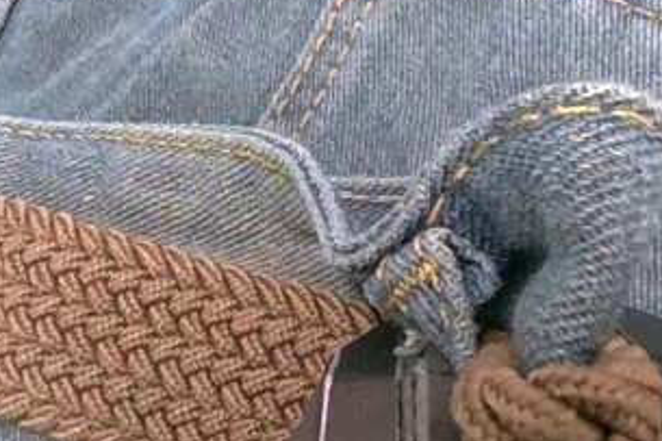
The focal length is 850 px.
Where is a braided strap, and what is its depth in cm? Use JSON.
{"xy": [174, 363], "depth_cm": 10.0}
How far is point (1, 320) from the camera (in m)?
0.105
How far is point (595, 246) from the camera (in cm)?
6.9
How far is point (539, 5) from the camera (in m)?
0.123
